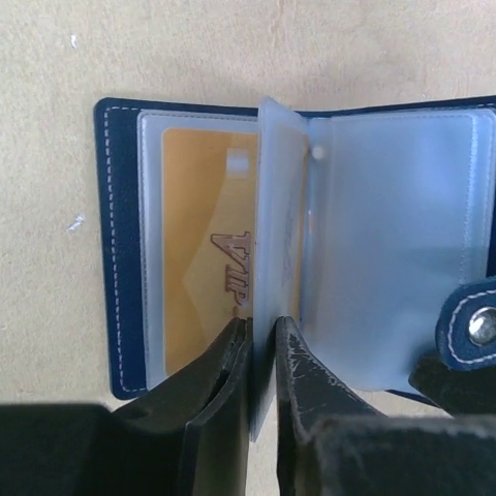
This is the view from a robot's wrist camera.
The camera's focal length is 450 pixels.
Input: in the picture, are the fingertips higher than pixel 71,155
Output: No.
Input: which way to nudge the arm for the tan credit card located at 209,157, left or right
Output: Left.
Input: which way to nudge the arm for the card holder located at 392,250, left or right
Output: Right.
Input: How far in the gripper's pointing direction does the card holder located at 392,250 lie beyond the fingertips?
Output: Approx. 10 mm.
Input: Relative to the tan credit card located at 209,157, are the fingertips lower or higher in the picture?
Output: Lower.
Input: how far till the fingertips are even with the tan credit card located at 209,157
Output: Approx. 36 mm.
